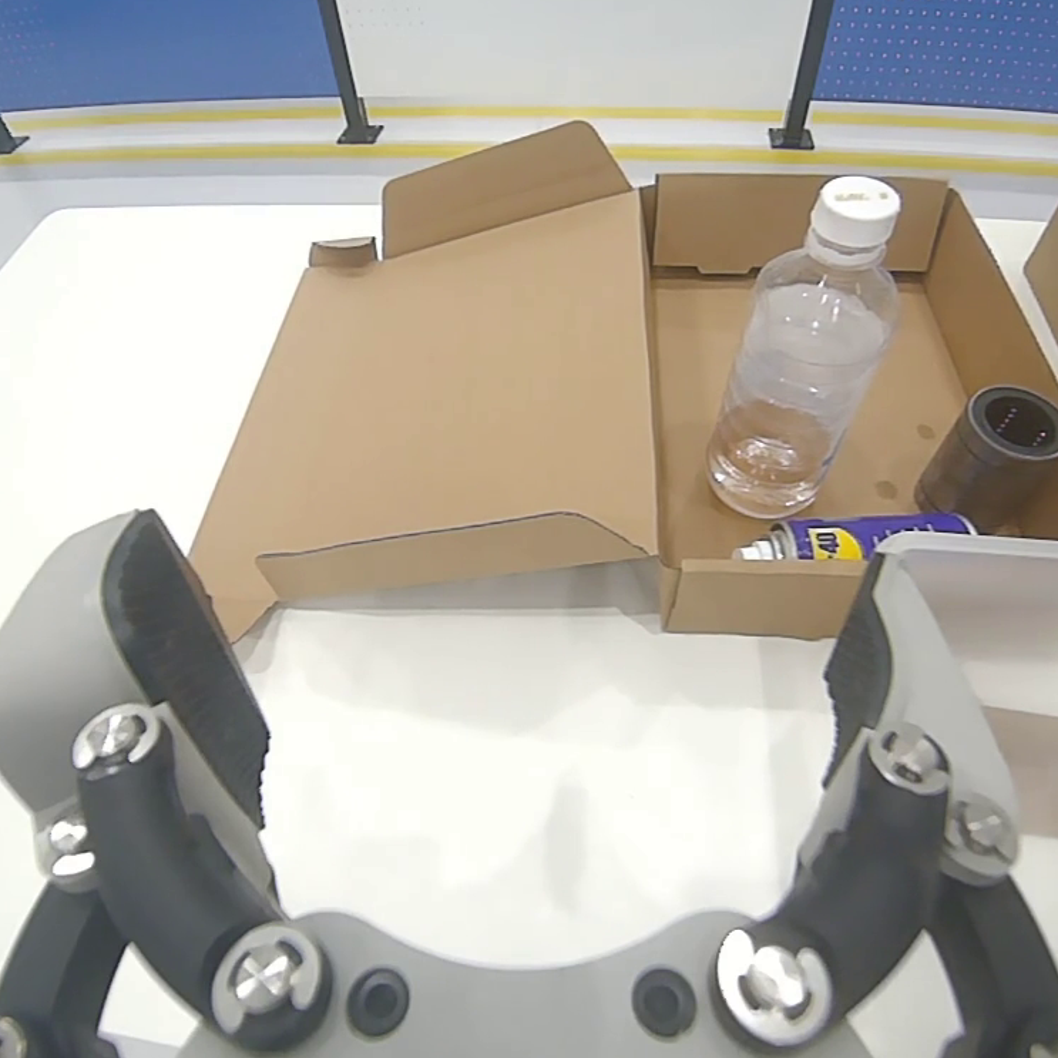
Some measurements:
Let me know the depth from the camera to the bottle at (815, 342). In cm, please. 28.7 cm, roughly.
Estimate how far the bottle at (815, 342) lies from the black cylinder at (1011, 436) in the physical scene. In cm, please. Just about 15.0 cm.
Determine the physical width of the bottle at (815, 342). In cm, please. The bottle at (815, 342): about 5.8 cm.
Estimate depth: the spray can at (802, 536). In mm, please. Depth: 334 mm.
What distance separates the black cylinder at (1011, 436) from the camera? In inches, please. The camera is 13.8 in from the black cylinder at (1011, 436).
